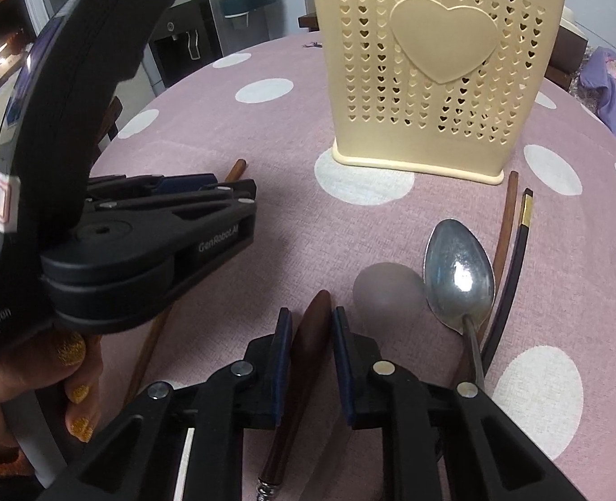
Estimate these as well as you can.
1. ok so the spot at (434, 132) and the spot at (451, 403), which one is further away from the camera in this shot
Checking the spot at (434, 132) against the spot at (451, 403), the farther from the camera turns out to be the spot at (434, 132).
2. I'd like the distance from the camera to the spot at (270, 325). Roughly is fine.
From the look of it, the spot at (270, 325) is 13 cm from the camera.
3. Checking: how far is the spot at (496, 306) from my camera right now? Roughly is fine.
The scene depth at the spot at (496, 306) is 12 cm.
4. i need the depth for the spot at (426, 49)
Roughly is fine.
From the viewpoint of this photo, the spot at (426, 49) is 10 cm away.
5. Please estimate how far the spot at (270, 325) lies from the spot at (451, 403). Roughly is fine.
Measured in 3D, the distance from the spot at (270, 325) to the spot at (451, 403) is 9 cm.
